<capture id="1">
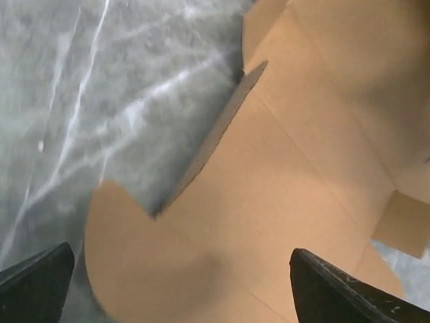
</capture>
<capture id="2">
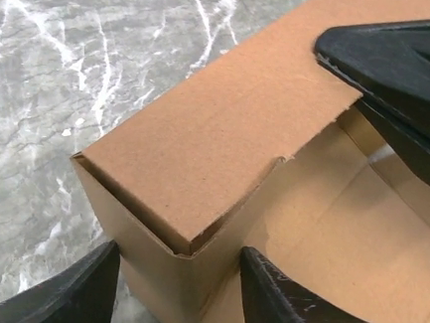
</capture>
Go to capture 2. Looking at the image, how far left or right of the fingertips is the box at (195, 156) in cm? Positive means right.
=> 0.6
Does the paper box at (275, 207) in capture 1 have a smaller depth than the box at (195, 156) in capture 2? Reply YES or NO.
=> NO
